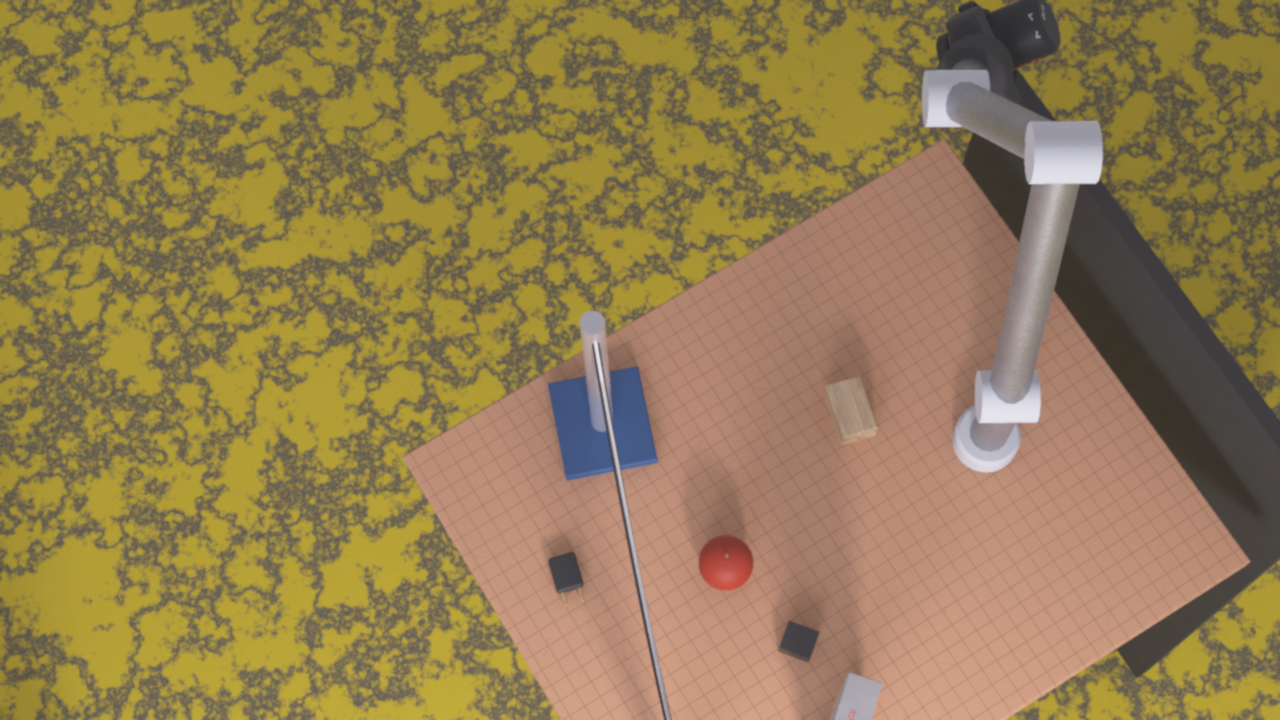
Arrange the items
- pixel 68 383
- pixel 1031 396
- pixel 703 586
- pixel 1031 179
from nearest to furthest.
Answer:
pixel 1031 179
pixel 1031 396
pixel 703 586
pixel 68 383

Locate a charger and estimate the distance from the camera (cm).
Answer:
[566,575], 241.8 cm

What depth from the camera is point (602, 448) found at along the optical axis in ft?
8.08

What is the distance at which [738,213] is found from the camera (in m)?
3.53

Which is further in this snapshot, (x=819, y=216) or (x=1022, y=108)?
(x=819, y=216)

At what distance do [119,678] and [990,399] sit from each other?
1.61 meters

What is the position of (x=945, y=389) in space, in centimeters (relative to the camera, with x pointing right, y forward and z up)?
(35.2, 249.5, -3.4)

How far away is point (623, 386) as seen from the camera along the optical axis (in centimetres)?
248.5

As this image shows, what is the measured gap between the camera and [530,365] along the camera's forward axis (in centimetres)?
345.0

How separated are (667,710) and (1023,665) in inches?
18.89

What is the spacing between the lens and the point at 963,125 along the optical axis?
2.13 meters

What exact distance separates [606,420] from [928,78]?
1.565 feet

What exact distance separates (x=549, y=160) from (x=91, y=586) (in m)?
1.00

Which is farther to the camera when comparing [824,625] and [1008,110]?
[824,625]

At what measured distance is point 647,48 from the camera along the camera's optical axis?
3622mm

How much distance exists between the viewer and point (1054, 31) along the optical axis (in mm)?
2340

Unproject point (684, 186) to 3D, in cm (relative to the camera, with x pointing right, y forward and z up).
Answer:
(7.3, 354.3, 28.4)

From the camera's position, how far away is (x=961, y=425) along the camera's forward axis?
2.44 metres
